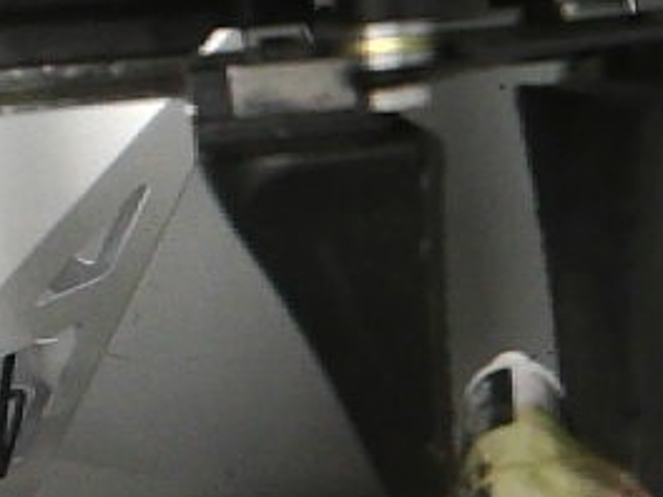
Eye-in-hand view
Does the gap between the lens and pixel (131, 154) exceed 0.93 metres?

nope

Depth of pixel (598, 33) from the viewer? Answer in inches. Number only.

4.6

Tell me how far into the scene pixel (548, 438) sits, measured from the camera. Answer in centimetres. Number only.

13.4

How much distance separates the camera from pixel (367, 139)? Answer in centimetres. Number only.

12.1

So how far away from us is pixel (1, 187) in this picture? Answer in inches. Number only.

17.9

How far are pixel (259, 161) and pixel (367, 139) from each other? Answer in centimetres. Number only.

1.1

